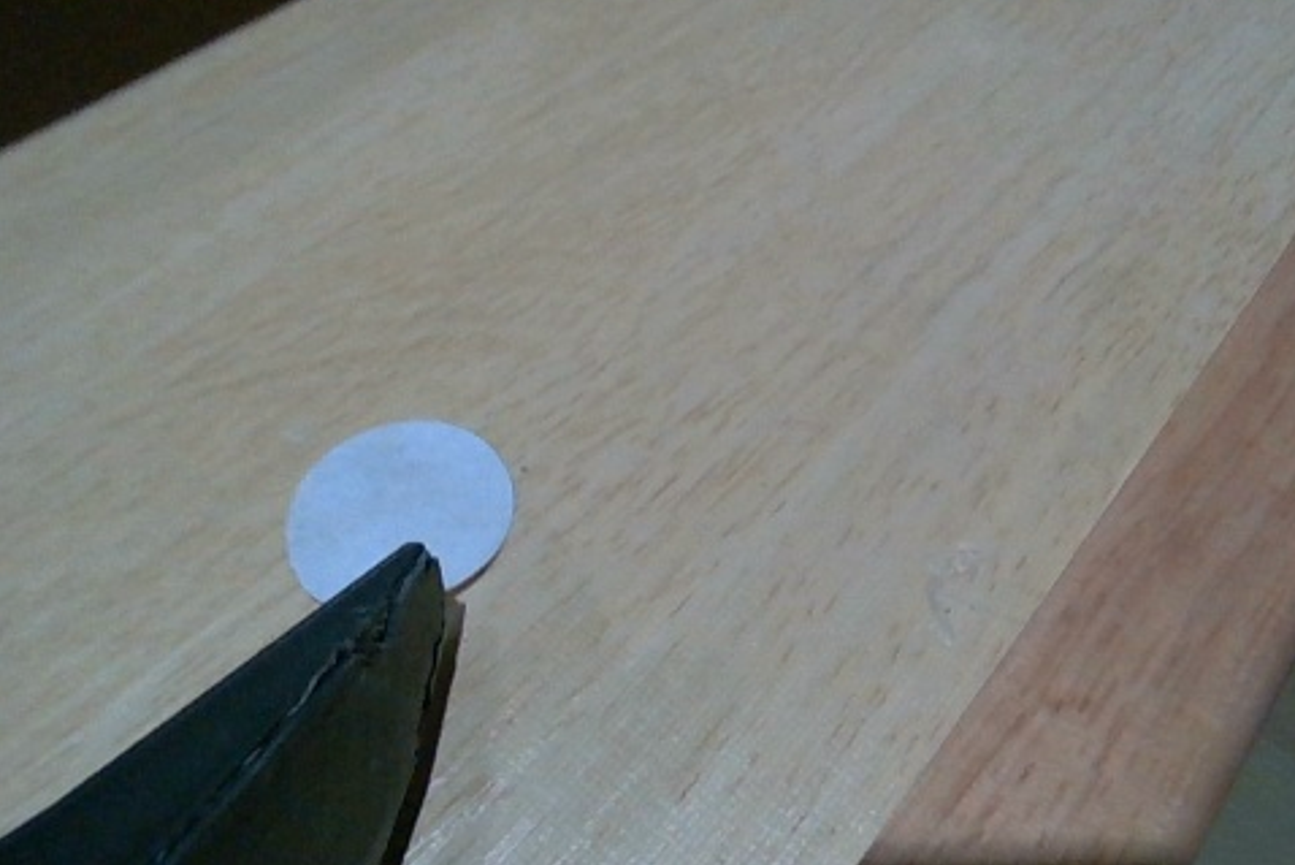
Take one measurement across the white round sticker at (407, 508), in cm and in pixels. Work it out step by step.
Real span ≈ 2.5 cm
Endpoints: (286, 516), (515, 501)
Span in pixels = √((515 - 286)² + (516 - 501)²) = 229 px
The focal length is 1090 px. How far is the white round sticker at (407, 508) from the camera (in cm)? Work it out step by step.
Depth = focal length × real span / span in pixels = 1090 × 2.5 / 229 = 11.9 cm
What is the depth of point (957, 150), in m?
0.16
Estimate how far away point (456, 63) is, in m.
0.17
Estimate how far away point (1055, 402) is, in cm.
12.7
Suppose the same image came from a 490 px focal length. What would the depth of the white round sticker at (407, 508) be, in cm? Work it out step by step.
Depth = focal length × real span / span in pixels = 490 × 2.5 / 229 = 5.3 cm
